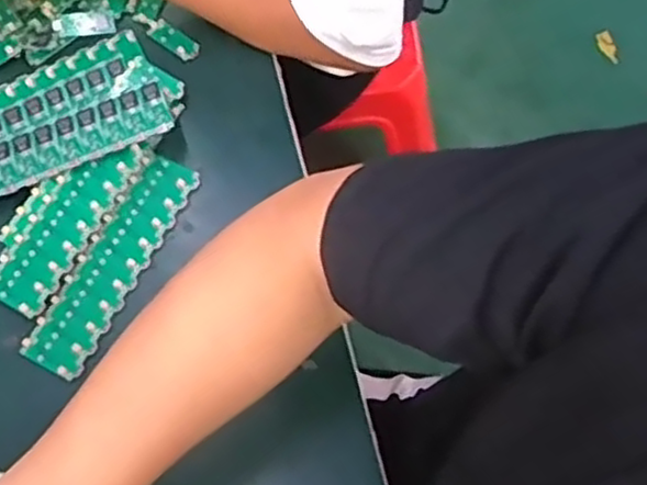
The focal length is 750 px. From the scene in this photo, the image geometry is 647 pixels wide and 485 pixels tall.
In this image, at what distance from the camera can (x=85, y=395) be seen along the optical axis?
0.383 m

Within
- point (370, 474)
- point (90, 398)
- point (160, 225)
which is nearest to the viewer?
point (90, 398)

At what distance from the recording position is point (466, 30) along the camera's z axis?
4.297 feet

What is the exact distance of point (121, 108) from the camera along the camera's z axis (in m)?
0.596

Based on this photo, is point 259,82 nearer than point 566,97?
Yes

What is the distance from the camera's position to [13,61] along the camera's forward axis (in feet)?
2.107

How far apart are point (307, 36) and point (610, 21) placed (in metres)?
1.115

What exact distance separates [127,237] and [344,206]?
0.275 meters

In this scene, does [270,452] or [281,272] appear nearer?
[281,272]

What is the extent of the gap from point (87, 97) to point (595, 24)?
4.039 ft

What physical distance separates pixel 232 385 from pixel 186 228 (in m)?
0.234

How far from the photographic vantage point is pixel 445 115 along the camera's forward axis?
1.362m

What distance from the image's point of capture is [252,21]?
0.606m

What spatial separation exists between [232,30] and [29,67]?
18.0cm

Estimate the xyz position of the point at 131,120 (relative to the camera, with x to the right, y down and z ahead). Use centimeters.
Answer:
(-15.2, -9.7, 59.3)

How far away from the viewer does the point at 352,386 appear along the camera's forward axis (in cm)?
54.1

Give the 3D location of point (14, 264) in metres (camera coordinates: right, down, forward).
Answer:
(-0.234, 0.017, 0.568)

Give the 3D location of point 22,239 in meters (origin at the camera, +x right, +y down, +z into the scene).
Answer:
(-0.231, -0.002, 0.576)

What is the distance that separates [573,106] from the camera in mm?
1340

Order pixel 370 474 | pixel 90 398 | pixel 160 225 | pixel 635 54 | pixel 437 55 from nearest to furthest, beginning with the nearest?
pixel 90 398 → pixel 370 474 → pixel 160 225 → pixel 437 55 → pixel 635 54

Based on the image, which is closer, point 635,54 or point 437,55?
point 437,55

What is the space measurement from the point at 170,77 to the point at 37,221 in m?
0.158

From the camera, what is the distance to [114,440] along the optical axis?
375 millimetres
